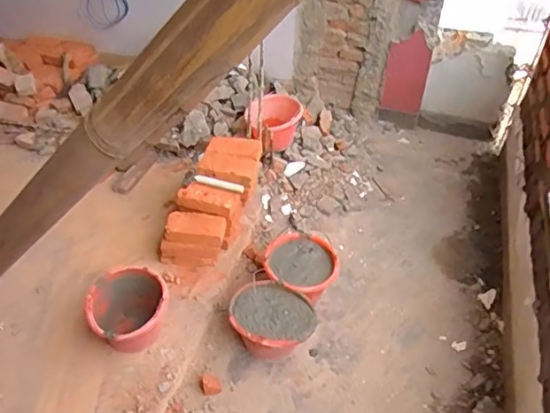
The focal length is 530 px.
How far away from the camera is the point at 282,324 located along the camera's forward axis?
161.0 centimetres

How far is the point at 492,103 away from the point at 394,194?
75.7cm

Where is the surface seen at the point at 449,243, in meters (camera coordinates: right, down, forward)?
(0.694, 0.147, 2.177)

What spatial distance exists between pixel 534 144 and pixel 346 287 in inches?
34.53

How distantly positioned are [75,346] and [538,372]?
1.308 m

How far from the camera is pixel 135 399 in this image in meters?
1.507

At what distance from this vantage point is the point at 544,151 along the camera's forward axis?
6.313ft

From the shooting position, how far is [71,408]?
148.8 centimetres

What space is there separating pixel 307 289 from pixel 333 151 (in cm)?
99.3

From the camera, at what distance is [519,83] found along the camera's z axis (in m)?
2.595

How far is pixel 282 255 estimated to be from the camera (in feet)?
6.028

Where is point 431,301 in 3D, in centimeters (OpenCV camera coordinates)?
(55.6, 33.9, 193.5)

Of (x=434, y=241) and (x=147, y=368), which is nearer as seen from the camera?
(x=147, y=368)

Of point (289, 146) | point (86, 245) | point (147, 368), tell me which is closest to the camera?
point (147, 368)

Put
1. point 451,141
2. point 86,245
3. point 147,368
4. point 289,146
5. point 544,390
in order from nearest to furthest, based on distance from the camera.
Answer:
point 544,390 → point 147,368 → point 86,245 → point 289,146 → point 451,141

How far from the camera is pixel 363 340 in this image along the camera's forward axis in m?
1.798

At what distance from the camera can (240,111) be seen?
2473 millimetres

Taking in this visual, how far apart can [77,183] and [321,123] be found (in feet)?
7.373

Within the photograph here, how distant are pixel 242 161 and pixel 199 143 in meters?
0.515

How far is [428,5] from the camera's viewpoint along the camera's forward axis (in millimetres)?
2389

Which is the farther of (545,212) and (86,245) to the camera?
(86,245)

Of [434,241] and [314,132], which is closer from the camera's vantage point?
[434,241]

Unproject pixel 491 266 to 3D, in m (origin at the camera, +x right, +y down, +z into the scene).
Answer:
(0.821, 0.228, 2.089)
